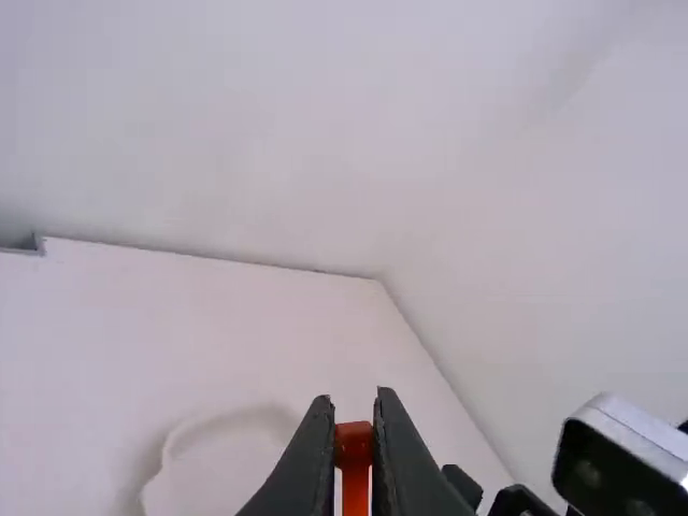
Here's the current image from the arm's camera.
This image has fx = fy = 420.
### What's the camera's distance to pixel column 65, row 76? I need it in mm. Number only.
386

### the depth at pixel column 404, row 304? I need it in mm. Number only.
1062

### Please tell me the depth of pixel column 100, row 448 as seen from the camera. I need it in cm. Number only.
37.0

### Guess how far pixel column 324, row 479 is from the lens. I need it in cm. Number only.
6.5

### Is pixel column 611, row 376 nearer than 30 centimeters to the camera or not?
no

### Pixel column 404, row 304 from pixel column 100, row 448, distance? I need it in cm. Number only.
78.0

